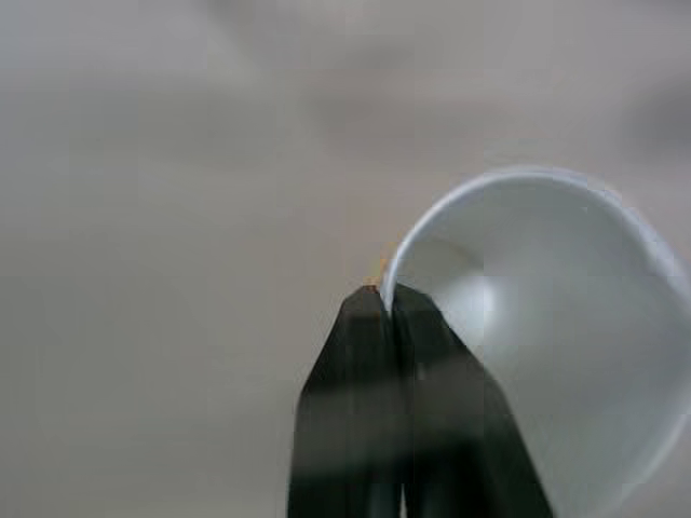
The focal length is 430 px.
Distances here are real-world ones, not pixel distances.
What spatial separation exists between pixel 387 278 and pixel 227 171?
98 millimetres

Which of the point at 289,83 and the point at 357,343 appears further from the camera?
the point at 289,83

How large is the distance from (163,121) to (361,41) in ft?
0.276

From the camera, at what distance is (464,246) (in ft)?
0.488

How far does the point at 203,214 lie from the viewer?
0.162 meters

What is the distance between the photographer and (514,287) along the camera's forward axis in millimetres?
145

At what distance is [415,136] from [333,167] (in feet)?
0.123

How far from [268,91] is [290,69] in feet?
0.041

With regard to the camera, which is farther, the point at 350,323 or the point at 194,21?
the point at 194,21

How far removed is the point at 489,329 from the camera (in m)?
0.153

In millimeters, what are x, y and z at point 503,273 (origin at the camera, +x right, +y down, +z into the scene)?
(57, 5, 147)

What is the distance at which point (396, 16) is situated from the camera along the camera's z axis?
17.4cm

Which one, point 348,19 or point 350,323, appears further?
point 348,19

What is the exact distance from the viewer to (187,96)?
0.157 metres

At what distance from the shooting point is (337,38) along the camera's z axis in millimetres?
170

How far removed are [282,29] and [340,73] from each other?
28mm

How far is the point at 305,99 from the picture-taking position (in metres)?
0.168

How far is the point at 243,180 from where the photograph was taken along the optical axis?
0.165 metres

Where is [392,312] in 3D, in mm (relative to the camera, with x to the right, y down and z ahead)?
(10, 10, 81)

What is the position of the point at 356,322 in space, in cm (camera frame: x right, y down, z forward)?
(0.3, 1.1, 7.3)
